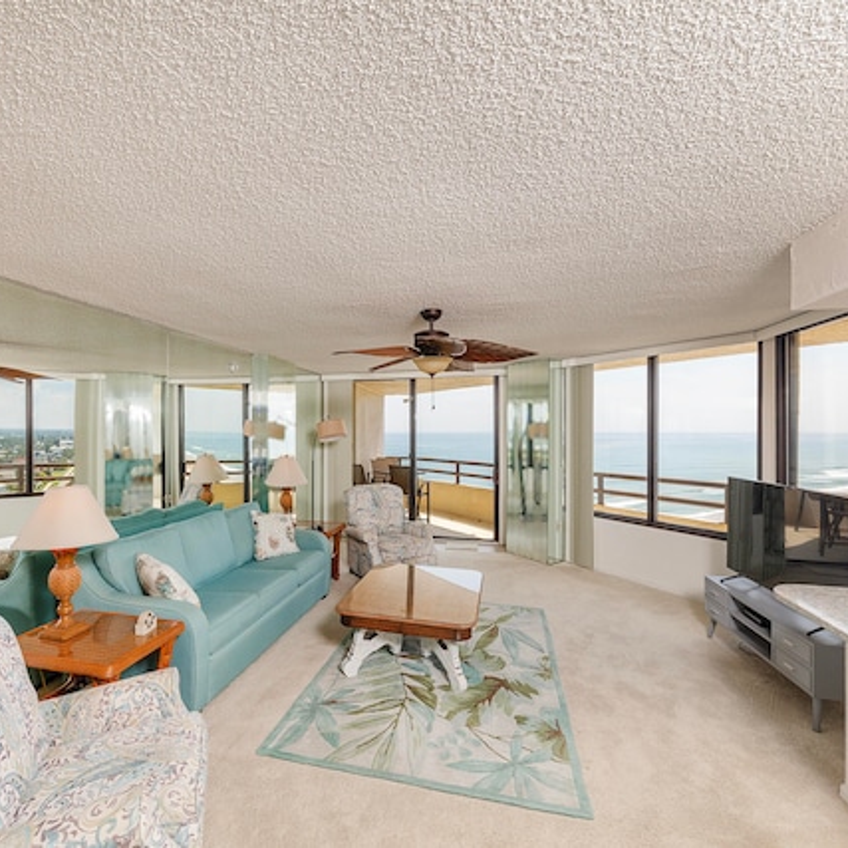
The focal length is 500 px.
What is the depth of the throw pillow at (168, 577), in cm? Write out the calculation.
Opposite edges: (136, 556), (200, 607)
Actual span ≈ 46.1 cm
Span in pixels = √((200 - 136)² + (607 - 556)²) = 82 px
Distance from the camera = focal length × actual span / span in pixels = 500 × 46.1 / 82 = 281.1 cm
